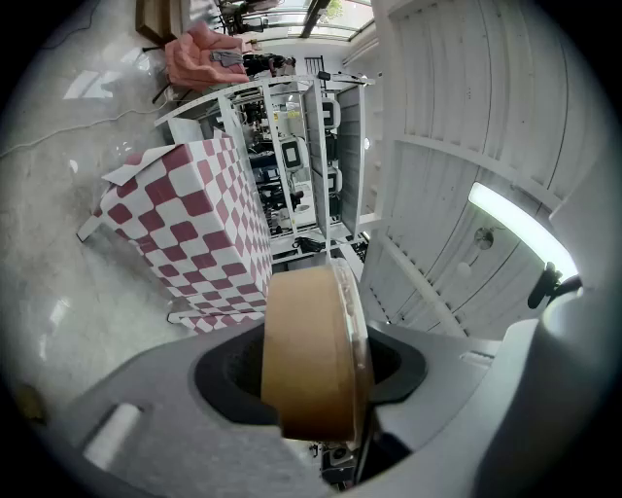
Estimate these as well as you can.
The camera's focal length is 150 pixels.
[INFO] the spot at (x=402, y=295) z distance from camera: 3.36 meters
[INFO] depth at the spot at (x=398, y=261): 3.05 meters
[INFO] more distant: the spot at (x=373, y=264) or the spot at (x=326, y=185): The spot at (x=373, y=264)
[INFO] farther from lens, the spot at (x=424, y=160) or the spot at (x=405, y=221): The spot at (x=405, y=221)
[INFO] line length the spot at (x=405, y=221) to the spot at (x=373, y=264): 1.99 meters
